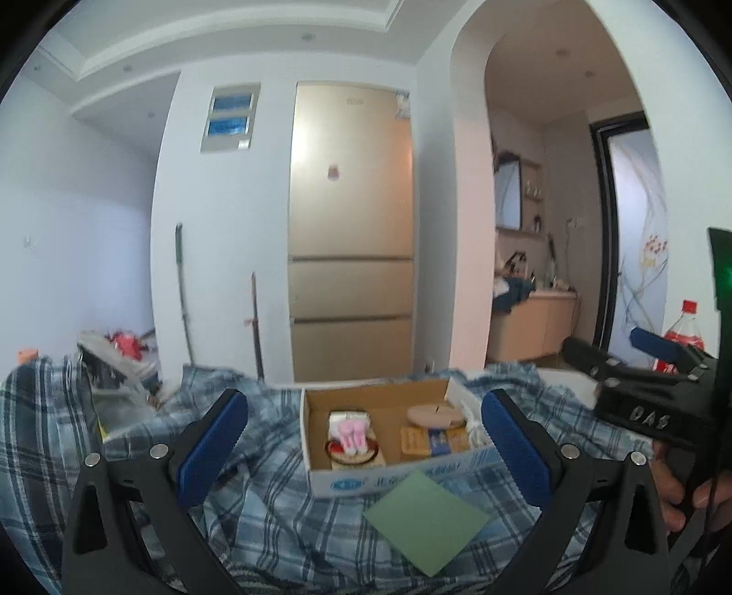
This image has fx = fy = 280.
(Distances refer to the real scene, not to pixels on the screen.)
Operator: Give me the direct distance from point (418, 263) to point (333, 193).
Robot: 0.84 metres
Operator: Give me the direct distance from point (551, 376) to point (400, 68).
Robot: 2.13 metres
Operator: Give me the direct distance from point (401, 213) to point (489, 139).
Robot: 0.75 metres
